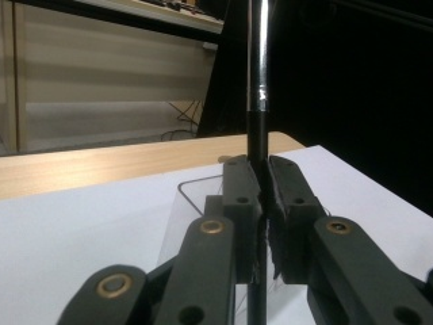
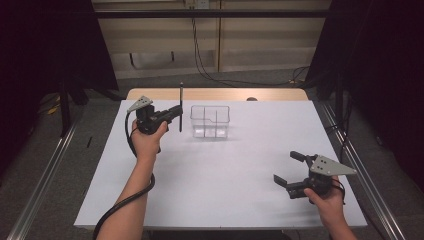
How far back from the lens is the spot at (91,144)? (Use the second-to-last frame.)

165.8 cm

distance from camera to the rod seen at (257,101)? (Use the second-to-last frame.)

8.4 cm

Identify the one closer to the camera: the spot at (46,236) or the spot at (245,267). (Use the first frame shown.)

the spot at (245,267)

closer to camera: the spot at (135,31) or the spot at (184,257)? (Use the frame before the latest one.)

the spot at (184,257)

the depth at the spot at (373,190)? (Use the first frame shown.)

53.2 cm

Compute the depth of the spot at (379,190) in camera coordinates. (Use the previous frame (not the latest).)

53.9 cm

